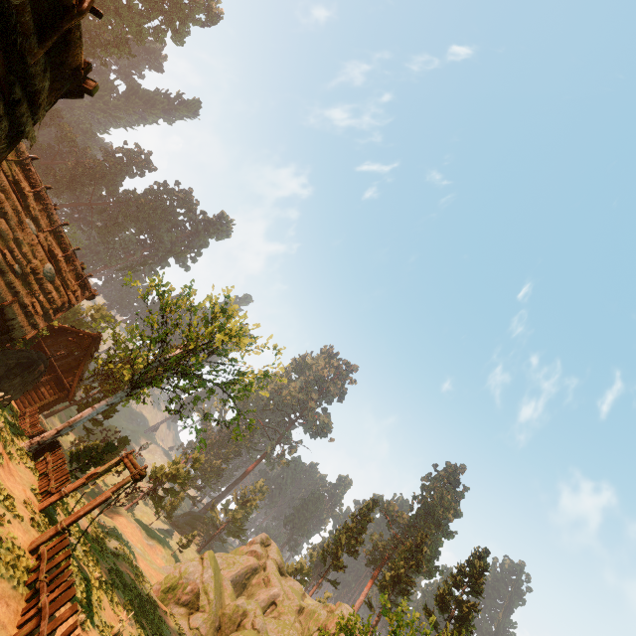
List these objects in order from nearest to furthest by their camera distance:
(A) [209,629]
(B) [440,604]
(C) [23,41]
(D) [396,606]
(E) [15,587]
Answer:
(C) [23,41] → (E) [15,587] → (A) [209,629] → (B) [440,604] → (D) [396,606]

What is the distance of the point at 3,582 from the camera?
8453mm

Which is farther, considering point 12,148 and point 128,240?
point 128,240

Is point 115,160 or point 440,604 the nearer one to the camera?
point 440,604

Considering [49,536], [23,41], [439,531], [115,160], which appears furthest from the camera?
[115,160]

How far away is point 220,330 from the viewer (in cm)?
2444

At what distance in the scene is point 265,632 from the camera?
27.3 metres

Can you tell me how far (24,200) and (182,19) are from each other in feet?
215

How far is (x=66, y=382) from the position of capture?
29625 millimetres

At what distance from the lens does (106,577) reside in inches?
682

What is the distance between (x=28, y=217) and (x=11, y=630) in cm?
2021

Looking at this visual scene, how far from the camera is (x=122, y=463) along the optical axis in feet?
48.5

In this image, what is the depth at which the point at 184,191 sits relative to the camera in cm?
7994

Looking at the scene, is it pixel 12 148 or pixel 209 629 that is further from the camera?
pixel 209 629

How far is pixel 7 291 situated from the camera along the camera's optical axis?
17219mm

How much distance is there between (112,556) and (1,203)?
2593 centimetres

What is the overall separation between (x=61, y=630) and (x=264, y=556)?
138 ft

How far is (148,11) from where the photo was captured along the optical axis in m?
55.2

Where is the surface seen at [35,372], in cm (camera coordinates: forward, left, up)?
(1962, 1745, -334)

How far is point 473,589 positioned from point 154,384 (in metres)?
43.1

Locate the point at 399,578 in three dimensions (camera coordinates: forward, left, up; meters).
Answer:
(42.94, -11.07, -35.22)

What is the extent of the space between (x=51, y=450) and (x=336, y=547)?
41.6m

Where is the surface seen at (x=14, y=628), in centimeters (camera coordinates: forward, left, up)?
(787, 751, -768)
